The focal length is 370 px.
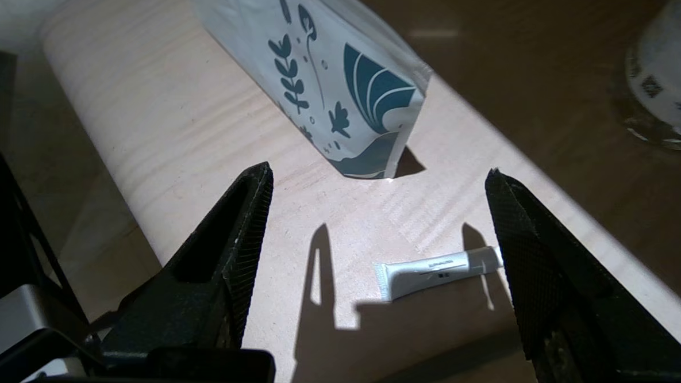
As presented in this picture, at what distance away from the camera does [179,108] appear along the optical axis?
0.252 meters

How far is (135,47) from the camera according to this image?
27.5cm

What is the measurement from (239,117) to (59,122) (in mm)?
1377

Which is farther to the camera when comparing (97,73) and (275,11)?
(97,73)

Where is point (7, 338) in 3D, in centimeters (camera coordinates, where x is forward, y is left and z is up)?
(36.3, 31.8, -14.0)

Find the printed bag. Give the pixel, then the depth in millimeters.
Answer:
(336, 79), 162 millimeters

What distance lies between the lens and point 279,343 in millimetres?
198

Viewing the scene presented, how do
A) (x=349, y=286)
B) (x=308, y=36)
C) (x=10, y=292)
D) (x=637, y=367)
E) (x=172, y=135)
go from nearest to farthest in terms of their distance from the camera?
(x=637, y=367) < (x=308, y=36) < (x=349, y=286) < (x=172, y=135) < (x=10, y=292)

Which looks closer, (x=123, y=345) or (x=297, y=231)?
(x=123, y=345)

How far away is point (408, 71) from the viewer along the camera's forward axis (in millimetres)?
132

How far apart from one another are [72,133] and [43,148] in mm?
120

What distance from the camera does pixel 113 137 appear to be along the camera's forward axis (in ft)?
0.844

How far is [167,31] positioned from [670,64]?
0.988ft

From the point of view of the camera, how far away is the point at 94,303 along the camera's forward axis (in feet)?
3.501

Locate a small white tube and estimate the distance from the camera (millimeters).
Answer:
(439,271), 185 millimeters

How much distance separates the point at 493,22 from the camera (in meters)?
0.233

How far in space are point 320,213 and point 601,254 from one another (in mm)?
148

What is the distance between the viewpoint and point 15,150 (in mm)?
1285

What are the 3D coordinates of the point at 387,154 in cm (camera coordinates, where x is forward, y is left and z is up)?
(18.3, -2.3, 1.8)
